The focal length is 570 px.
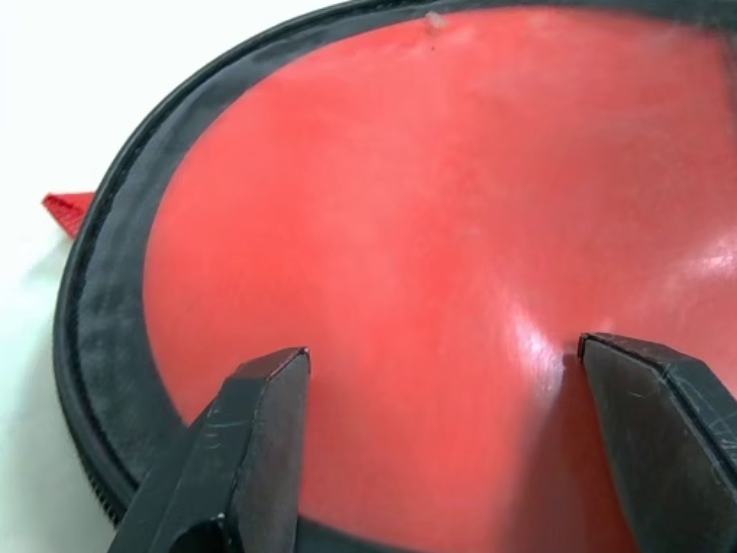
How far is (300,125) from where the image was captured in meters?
0.154

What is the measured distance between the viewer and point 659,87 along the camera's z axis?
151mm

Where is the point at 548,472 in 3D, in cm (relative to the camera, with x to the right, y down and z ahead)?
(3.1, 3.4, 9.5)

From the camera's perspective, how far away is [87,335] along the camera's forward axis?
0.120 meters

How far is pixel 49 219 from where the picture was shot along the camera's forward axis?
0.488 feet

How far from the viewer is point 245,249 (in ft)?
0.438

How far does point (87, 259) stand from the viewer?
12.9cm

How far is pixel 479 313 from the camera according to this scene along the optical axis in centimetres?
11.5

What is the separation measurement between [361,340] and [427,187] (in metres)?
0.045

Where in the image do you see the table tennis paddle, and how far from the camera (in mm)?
[477,262], 123 mm

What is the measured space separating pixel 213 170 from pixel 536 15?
0.108 meters

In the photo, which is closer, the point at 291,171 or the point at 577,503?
the point at 577,503

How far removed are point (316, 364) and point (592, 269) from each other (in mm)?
61

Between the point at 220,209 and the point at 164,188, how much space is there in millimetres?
14

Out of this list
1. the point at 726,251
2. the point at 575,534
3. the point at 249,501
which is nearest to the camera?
the point at 249,501

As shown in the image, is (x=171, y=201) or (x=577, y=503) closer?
(x=577, y=503)

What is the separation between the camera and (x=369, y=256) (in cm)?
12.7

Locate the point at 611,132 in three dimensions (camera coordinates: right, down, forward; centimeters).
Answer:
(6.2, -3.7, 14.3)
